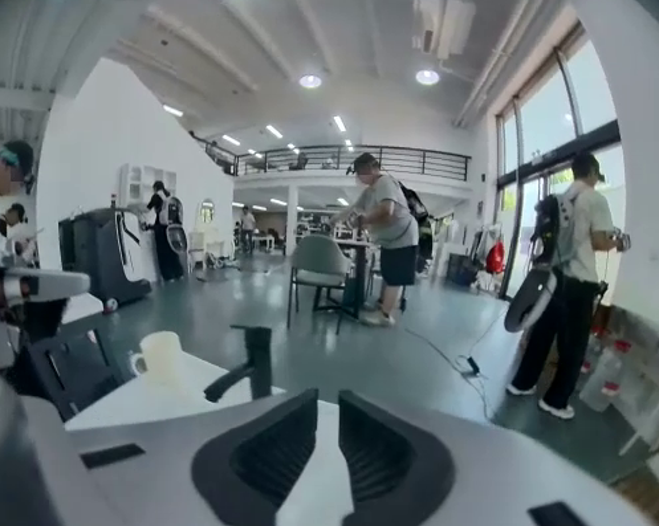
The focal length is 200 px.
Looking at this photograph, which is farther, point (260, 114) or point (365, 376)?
point (260, 114)

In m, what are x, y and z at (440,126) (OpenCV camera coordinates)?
(3.312, -4.236, 5.121)

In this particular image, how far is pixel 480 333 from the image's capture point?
1.788 meters

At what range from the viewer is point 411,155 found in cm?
548.1

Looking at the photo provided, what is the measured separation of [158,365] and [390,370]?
4.113ft

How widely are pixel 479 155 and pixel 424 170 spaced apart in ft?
5.190

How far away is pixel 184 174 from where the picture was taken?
10.988ft

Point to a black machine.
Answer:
[100, 257]

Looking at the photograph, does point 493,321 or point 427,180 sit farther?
point 427,180

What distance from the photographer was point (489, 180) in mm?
3996

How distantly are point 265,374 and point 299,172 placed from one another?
6.780 m

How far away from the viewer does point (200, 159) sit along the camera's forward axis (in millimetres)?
3736

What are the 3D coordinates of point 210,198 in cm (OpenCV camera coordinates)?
(-268.5, -153.9, 411.8)

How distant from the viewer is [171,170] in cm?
302.2

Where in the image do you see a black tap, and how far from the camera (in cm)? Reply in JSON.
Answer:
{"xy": [249, 362], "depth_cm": 27.5}

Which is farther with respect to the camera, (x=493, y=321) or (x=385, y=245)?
(x=493, y=321)

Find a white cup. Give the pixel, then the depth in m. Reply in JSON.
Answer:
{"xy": [159, 357], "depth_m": 0.312}

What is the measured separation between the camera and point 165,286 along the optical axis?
241.7 cm

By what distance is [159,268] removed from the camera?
2.684 m

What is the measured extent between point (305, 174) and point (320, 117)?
8.523 ft
